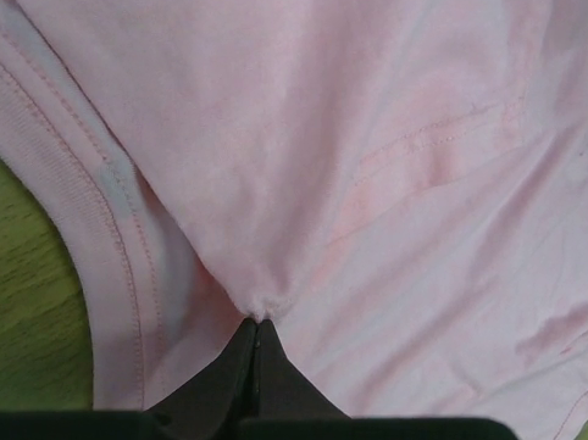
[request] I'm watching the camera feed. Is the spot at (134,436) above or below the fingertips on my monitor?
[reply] below
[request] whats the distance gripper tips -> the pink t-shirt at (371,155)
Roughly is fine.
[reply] 8cm
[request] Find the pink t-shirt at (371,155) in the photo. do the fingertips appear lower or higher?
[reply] lower
